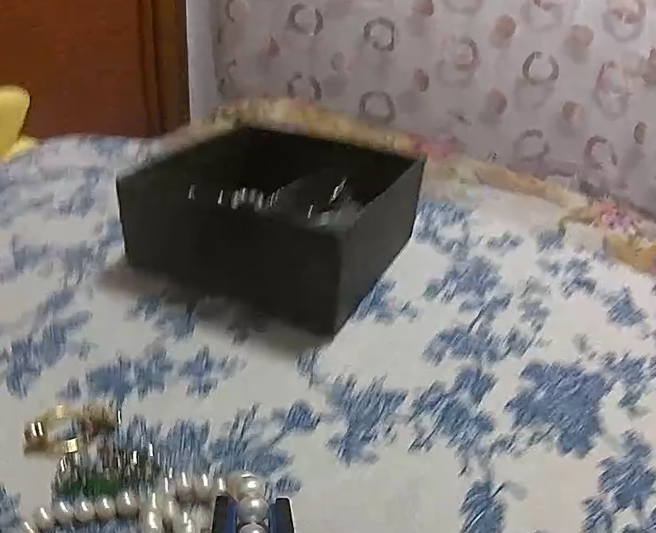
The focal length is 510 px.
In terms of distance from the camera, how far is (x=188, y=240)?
246 mm

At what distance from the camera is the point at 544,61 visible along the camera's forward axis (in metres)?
1.78

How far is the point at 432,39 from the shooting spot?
75.19 inches

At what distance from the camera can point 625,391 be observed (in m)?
0.23

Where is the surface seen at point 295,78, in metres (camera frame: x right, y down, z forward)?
(-0.119, -0.853, 2.191)

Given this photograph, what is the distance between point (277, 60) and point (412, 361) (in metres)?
2.20

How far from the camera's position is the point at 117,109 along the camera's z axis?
4.074ft

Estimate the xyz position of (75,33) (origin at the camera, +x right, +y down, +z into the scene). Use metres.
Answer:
(-0.559, -0.596, 1.025)

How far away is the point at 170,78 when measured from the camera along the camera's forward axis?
4.968 ft

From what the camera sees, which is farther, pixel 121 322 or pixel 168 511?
pixel 121 322

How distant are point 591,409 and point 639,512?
0.190ft

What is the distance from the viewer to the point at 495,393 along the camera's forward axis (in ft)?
0.71

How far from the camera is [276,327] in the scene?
0.791 ft

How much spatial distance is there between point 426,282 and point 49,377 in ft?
0.68

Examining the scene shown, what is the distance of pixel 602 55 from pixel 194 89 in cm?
178.9

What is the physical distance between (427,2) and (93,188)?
1880 mm

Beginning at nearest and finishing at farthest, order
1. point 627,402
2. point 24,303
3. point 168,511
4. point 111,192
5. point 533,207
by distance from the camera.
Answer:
1. point 168,511
2. point 627,402
3. point 24,303
4. point 111,192
5. point 533,207

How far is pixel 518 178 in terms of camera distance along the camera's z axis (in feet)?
4.38

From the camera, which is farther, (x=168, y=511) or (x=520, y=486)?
(x=520, y=486)

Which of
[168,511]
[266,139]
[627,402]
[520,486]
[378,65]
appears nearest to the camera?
[168,511]

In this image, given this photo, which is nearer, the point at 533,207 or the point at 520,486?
the point at 520,486

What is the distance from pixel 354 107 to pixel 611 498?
2.15 metres

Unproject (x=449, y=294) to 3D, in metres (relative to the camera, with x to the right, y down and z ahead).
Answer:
(0.068, 0.014, 0.282)
